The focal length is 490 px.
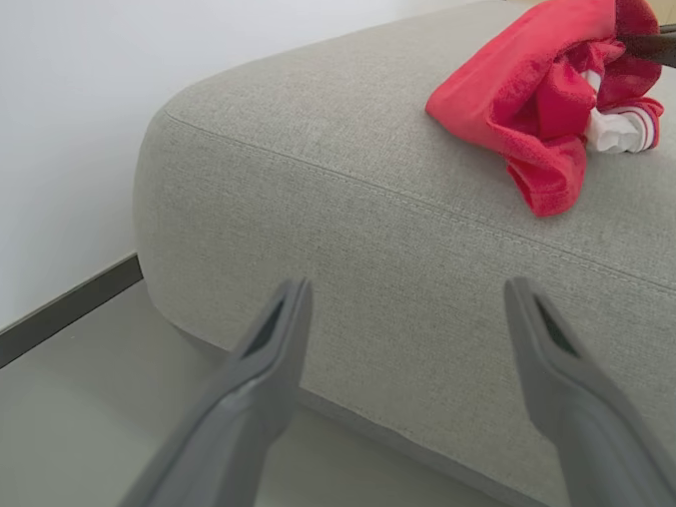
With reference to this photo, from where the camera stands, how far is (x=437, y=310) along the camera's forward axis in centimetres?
35.8

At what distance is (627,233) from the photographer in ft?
1.03

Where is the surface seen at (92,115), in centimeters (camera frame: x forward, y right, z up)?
(65.2, -30.2, 17.2)

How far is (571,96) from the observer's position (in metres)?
0.30

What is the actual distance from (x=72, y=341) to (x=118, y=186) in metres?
0.22

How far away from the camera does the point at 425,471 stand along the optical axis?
0.55 m

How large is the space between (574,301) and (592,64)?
171mm

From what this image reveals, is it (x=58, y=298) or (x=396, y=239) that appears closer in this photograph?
(x=396, y=239)

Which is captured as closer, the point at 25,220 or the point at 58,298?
the point at 25,220

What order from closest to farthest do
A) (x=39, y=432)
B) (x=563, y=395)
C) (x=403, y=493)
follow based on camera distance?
1. (x=563, y=395)
2. (x=403, y=493)
3. (x=39, y=432)

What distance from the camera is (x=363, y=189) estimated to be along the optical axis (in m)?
0.37

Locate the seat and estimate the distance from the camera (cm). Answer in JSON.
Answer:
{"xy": [428, 207], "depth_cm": 35.3}

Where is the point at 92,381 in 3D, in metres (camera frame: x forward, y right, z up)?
(0.656, -0.305, -0.162)

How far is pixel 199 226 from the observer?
0.45m

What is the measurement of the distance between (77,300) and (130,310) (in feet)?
0.23

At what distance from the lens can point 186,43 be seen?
72.5 centimetres

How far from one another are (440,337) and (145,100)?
1.814 feet

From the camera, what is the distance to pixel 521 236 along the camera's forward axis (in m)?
0.33
